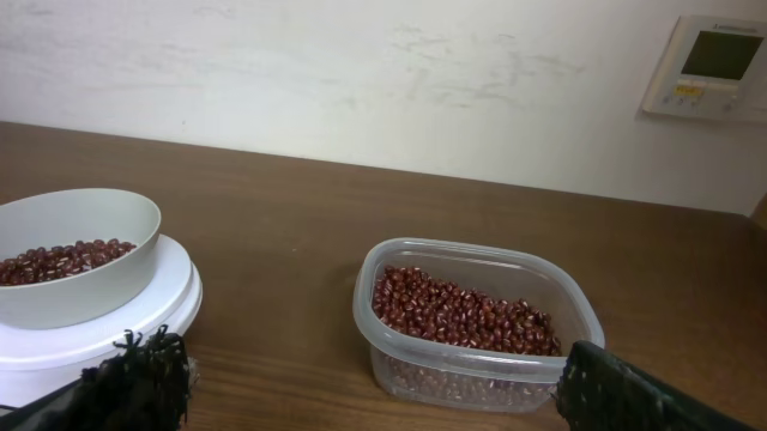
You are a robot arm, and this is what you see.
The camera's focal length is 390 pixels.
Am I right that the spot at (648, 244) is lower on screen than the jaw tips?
no
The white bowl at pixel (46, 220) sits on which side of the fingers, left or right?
left
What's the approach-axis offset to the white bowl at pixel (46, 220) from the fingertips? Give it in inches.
7.7 in
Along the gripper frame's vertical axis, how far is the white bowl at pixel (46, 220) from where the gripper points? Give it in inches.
down: 2.2 in
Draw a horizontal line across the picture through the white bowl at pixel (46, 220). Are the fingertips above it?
no
